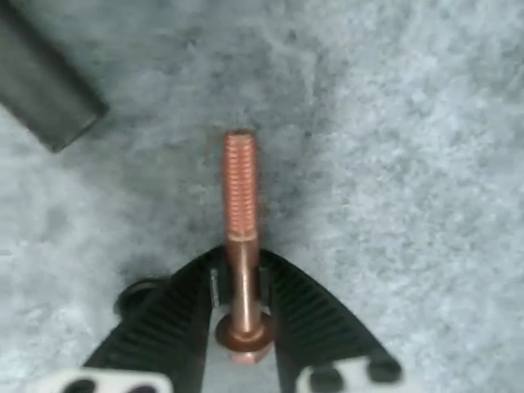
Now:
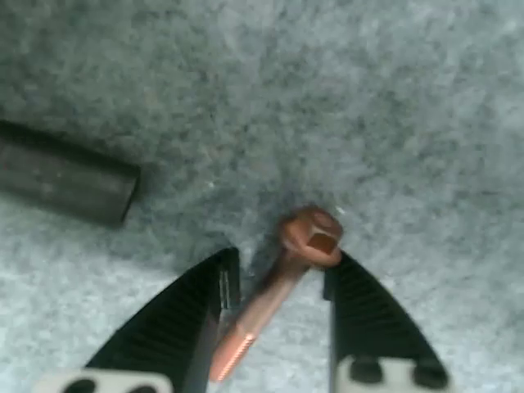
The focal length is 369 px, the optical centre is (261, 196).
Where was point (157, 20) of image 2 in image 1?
out of view
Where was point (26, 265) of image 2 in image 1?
out of view
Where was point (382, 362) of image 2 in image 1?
on the gripper
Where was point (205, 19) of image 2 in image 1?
out of view
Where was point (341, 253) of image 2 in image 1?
on the gripper
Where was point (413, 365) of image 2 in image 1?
on the gripper
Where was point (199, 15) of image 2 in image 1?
out of view
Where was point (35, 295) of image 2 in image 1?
out of view
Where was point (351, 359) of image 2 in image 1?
on the gripper
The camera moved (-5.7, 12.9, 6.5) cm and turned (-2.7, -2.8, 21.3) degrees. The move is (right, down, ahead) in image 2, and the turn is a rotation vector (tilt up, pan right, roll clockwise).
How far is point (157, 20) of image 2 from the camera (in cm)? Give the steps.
Same point in image 1: out of view, so can't triangulate
Depth ~ 8.7 cm
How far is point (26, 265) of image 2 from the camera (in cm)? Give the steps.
Same point in image 1: out of view, so can't triangulate
Depth ~ 11.2 cm
